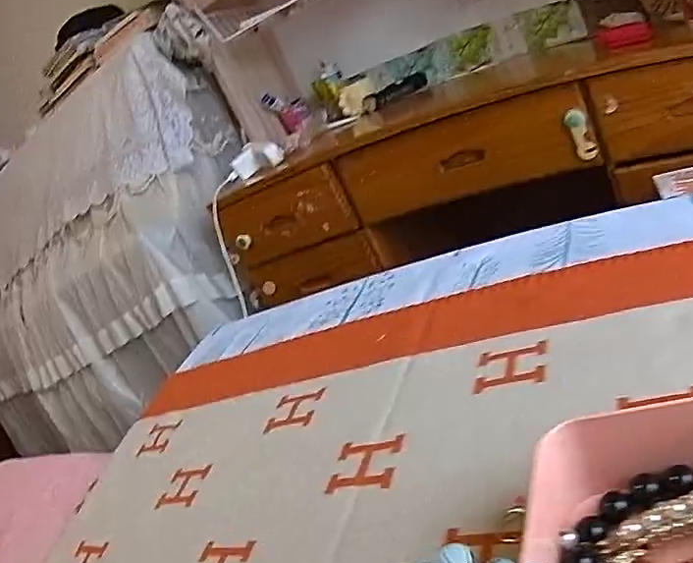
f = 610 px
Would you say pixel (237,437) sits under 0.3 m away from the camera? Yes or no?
No
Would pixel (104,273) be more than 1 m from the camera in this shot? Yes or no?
Yes
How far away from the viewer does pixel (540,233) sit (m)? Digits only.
0.525
